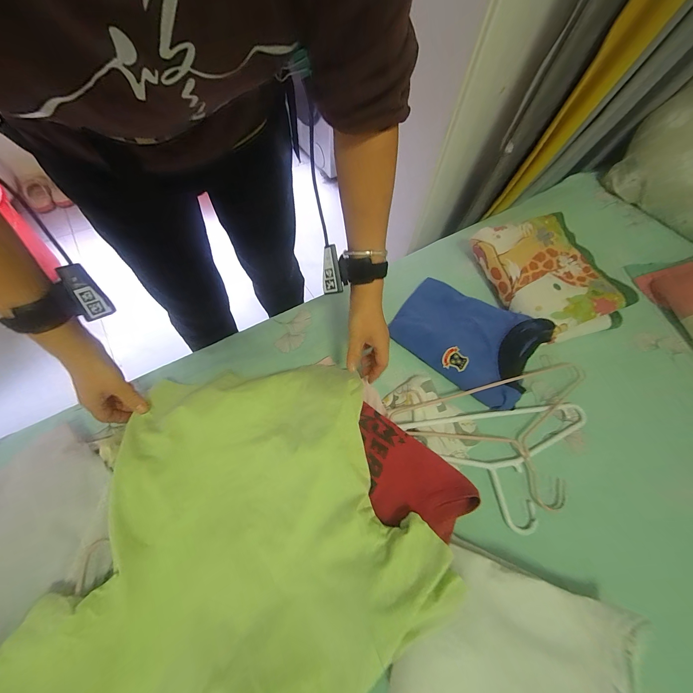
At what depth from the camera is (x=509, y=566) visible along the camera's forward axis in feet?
1.293

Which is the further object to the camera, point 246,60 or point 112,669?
point 112,669

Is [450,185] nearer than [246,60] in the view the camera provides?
No

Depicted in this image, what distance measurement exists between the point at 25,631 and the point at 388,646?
379 mm

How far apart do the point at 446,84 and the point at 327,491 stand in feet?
2.421

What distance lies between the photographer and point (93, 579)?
0.366 m

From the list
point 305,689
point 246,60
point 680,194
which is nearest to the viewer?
point 246,60

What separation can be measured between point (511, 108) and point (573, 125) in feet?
0.431

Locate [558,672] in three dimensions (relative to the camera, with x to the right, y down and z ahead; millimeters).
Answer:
(231, 355, 329)

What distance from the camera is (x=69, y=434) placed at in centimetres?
42.2

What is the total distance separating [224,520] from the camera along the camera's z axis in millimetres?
418

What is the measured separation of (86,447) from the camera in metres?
0.416

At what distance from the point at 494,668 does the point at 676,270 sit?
86.9 cm

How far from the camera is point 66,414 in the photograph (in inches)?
18.76

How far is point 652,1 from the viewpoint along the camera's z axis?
43.2 centimetres

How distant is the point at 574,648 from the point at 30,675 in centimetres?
57.0

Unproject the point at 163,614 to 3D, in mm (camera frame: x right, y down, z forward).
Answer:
(-216, 317, 357)

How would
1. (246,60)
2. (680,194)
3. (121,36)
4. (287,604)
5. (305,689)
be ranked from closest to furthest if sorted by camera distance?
(121,36), (246,60), (305,689), (287,604), (680,194)

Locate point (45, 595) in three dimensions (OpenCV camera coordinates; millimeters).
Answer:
(-331, 274, 332)

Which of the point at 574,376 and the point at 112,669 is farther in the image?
the point at 574,376

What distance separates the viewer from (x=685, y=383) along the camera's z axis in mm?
605

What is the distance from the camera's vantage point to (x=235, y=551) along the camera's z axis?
404 millimetres

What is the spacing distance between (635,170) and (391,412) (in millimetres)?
860
